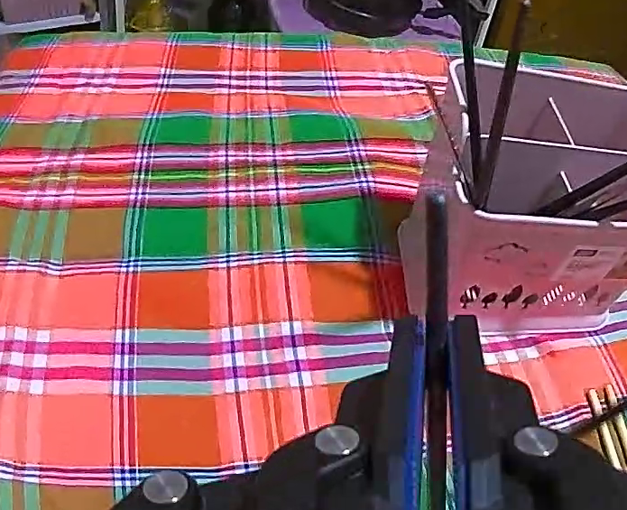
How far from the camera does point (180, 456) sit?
0.903 feet

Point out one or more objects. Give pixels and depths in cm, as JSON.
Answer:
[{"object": "pink divided basket", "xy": [541, 271], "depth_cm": 30.0}]

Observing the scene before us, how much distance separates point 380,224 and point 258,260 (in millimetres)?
92

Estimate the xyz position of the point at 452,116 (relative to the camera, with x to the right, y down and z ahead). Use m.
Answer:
(0.074, -0.075, 0.287)

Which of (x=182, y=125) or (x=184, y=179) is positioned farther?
(x=182, y=125)

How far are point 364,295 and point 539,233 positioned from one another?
12.3 centimetres

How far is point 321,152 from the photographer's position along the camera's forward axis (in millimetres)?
426

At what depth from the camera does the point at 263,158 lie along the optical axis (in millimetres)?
418

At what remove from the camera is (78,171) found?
392 millimetres

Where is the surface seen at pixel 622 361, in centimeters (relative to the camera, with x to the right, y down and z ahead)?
(20.6, 7.9, 33.1)

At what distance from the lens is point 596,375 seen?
1.062ft

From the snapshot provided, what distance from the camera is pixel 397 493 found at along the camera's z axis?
0.250ft

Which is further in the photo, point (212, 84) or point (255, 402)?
point (212, 84)

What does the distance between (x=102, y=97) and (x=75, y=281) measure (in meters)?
0.213

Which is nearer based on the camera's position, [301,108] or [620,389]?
[620,389]

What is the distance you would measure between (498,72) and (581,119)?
0.071m

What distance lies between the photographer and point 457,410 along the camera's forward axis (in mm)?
87

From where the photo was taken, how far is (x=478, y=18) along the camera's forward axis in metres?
1.445
